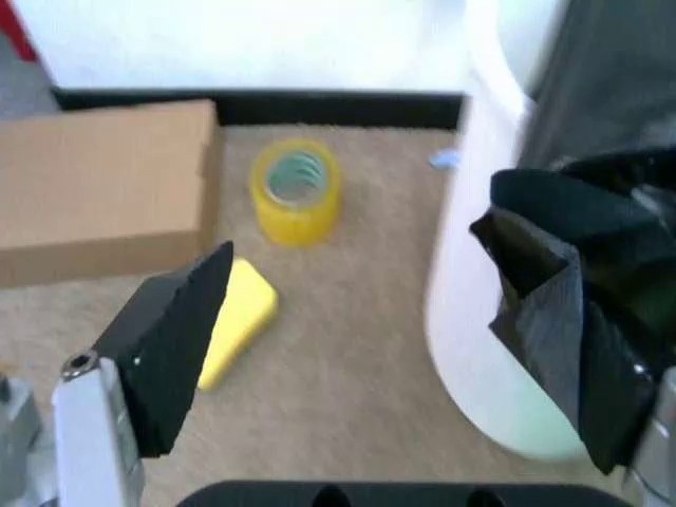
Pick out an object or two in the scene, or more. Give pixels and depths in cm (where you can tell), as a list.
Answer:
- bin (475, 318): 29.5 cm
- bag (570, 318)

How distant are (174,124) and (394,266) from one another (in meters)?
0.34

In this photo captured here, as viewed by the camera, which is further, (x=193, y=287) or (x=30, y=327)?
(x=30, y=327)

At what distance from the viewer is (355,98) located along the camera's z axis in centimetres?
54.7

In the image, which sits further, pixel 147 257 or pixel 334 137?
pixel 334 137

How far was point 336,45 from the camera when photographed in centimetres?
50.1

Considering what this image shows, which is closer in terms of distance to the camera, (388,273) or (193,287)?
(193,287)

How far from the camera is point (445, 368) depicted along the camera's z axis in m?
0.37

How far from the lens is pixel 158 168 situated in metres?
0.45

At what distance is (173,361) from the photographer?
89mm

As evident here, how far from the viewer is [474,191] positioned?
0.832 feet

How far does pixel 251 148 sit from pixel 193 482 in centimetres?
36.9

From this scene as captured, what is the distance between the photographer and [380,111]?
55.8 cm

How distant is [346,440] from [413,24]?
0.42 meters

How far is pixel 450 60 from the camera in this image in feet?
1.68

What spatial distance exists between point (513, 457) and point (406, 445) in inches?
4.33

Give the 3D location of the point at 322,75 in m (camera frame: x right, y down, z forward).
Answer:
(-0.023, -0.212, 0.529)

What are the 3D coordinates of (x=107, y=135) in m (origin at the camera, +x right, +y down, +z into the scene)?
(-0.323, -0.129, 0.473)
